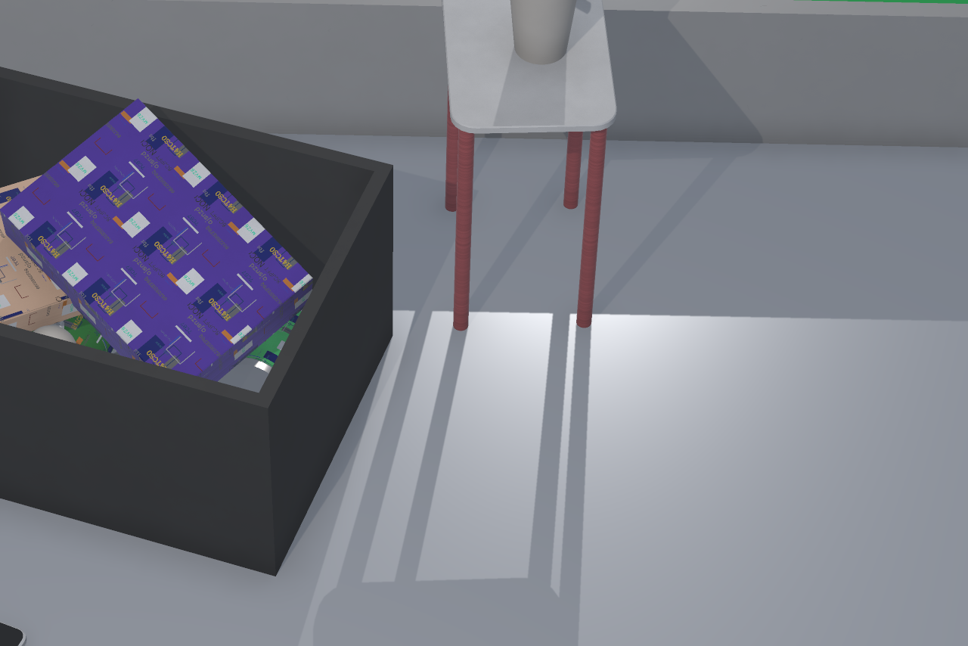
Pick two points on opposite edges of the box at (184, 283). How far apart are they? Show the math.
Actual span ≈ 22.9 cm
Edge pixels: (65, 156), (250, 353)
Span in pixels = sqrt((250 - 65)^2 + (353 - 156)^2) = 270 px
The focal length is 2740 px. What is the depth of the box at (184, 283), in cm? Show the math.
Depth = focal length * actual span / span in pixels = 2740 * 22.9 / 270 = 232.4 cm
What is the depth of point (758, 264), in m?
2.637
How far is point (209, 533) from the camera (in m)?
2.352
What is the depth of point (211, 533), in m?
2.351
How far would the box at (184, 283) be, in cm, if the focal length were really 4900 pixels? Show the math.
Depth = focal length * actual span / span in pixels = 4900 * 22.9 / 270 = 415.6 cm
